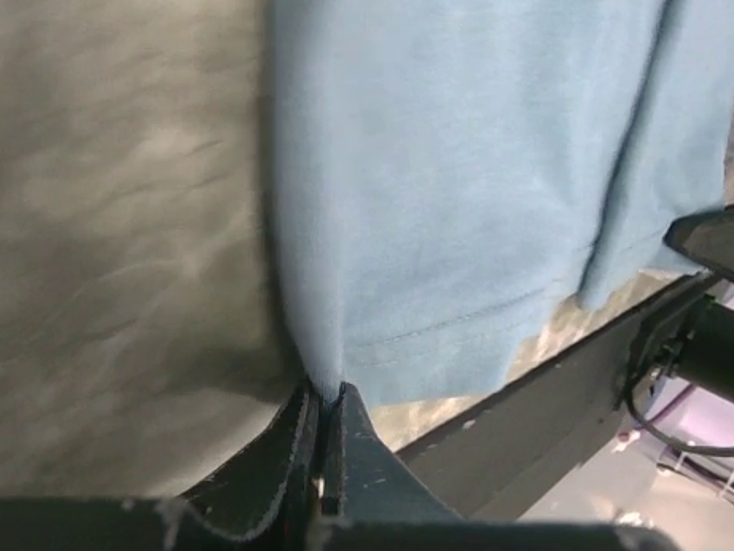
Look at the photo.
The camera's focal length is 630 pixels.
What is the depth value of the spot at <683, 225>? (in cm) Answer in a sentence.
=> Looking through the camera, the spot at <683, 225> is about 29.6 centimeters away.
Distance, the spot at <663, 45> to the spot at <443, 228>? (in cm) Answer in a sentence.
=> The straight-line distance between the spot at <663, 45> and the spot at <443, 228> is 12.9 centimeters.
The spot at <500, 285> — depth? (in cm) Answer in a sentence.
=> In camera coordinates, the spot at <500, 285> has a depth of 20.2 centimeters.
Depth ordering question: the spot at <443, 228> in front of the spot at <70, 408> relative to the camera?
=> no
